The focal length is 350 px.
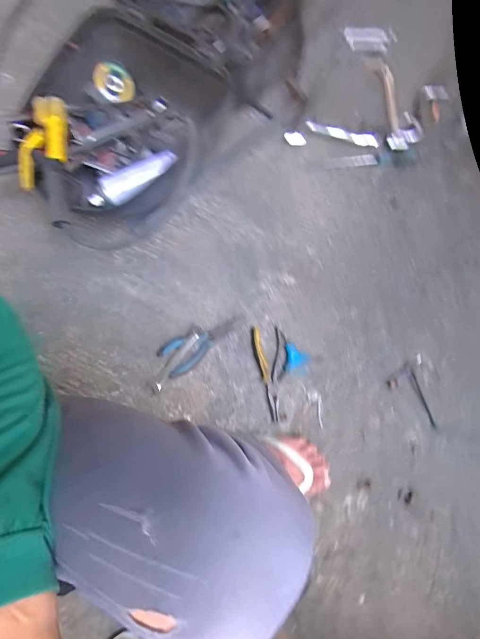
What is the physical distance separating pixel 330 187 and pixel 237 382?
47.8cm

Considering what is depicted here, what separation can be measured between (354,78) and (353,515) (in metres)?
0.850

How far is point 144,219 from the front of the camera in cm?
70.2

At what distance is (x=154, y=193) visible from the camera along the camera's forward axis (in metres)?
0.661

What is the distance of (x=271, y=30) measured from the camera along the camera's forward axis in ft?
2.568

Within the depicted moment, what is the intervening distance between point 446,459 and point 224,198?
701 mm

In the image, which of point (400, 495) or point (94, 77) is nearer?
point (400, 495)

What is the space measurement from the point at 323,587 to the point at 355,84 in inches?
38.51

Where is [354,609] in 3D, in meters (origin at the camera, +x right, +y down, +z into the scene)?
(0.209, 0.532, 0.639)

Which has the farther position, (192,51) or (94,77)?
(94,77)

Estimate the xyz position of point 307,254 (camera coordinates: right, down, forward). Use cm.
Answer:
(14.7, -14.1, 75.9)

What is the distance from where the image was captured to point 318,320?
2.401 ft

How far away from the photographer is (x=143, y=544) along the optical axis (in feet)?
0.730

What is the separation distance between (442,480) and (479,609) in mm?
228

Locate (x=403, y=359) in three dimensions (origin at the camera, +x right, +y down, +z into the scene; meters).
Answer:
(0.339, 0.083, 0.722)

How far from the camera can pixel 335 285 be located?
751 millimetres

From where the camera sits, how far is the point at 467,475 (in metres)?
0.657

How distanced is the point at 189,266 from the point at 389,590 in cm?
72.6

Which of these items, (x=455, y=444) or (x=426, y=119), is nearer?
(x=455, y=444)

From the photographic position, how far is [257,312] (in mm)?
729

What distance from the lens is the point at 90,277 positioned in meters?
0.755
